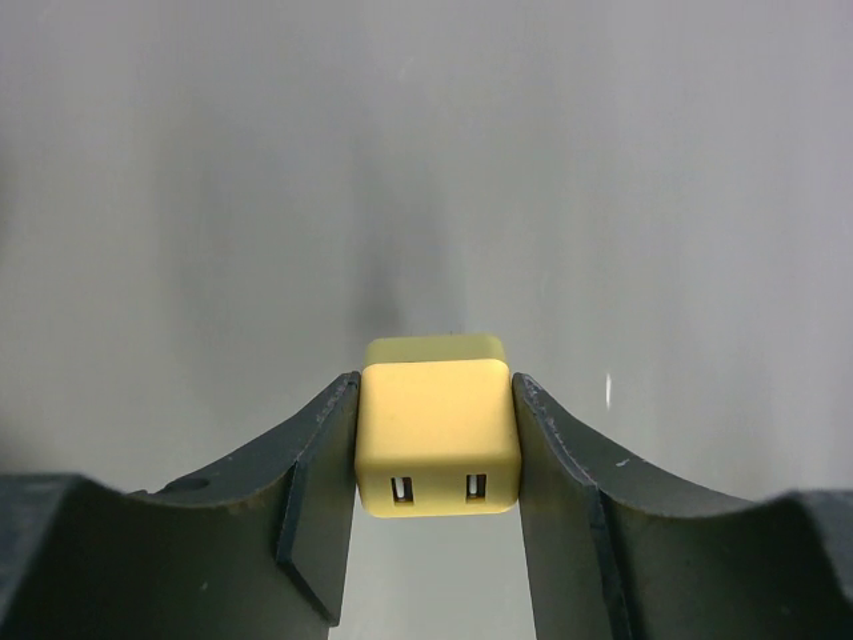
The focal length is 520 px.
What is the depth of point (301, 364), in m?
0.186
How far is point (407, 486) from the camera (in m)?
0.129
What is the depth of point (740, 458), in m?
0.251
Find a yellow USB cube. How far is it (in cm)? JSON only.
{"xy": [436, 439], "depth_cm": 12.6}
